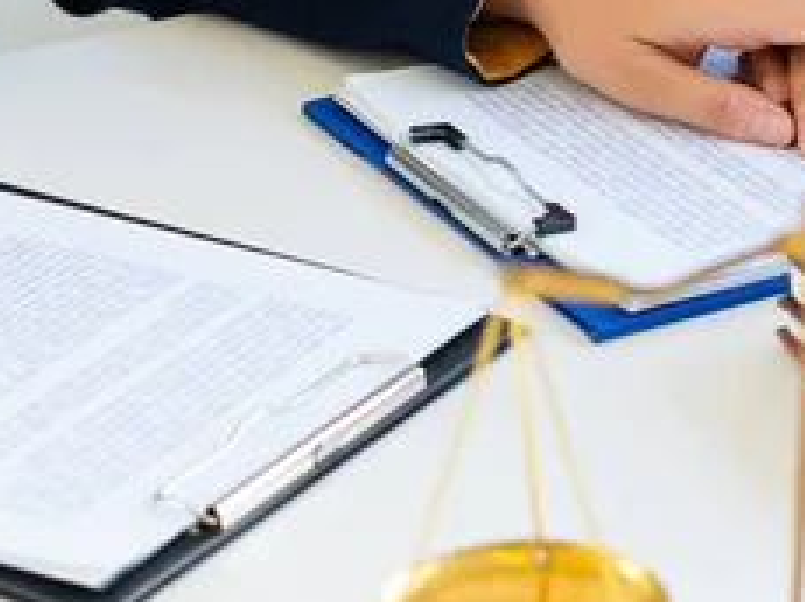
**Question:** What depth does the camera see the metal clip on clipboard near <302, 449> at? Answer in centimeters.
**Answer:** Depth: 118 centimeters.

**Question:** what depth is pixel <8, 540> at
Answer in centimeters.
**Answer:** I'd say 114 centimeters.

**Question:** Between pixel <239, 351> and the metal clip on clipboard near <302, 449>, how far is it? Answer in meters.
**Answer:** 0.07 meters or so.

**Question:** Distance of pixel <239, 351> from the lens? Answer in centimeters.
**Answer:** Roughly 124 centimeters.

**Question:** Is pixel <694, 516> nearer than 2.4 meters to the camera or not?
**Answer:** yes

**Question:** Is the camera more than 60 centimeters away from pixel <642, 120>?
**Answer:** yes

